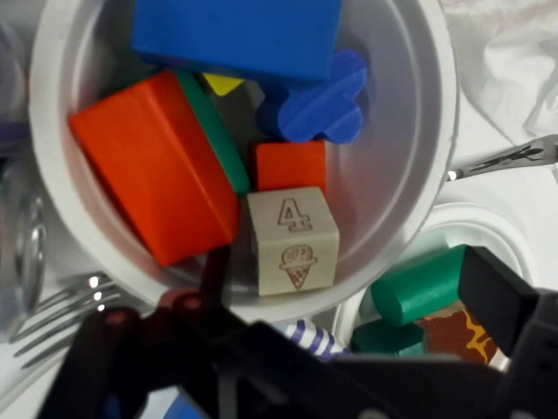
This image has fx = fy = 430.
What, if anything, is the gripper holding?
Nothing that can be clearly seen.
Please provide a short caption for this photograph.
Colourful toy blocks rest in a white bowl beneath a robotic gripper.
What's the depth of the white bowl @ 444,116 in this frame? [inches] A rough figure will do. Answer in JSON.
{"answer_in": 7}
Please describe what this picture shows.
The picture shows a white bowl containing colourful blocks and a pale cube, with a second white container and metal cutlery nearby and dark gripper parts in the foreground.
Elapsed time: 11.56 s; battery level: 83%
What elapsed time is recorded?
The recorded elapsed time is 11.56 s.
